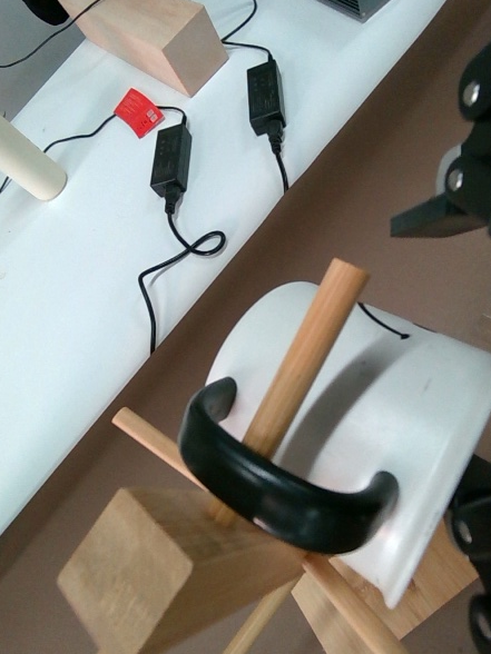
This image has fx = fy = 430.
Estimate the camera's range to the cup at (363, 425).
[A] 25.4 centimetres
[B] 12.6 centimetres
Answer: B
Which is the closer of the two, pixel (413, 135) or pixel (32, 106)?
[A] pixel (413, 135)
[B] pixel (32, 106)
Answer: A
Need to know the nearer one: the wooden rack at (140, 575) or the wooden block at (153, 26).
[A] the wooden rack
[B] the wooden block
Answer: A
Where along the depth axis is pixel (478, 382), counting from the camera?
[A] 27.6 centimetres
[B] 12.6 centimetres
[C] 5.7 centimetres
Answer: B
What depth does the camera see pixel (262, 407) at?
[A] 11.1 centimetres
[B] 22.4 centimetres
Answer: A
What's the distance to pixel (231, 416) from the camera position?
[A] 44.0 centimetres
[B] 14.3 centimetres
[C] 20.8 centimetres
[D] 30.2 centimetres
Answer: B
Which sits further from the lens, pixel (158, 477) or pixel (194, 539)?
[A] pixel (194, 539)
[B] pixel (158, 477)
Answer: B
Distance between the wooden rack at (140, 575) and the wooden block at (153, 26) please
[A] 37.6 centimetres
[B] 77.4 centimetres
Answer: B
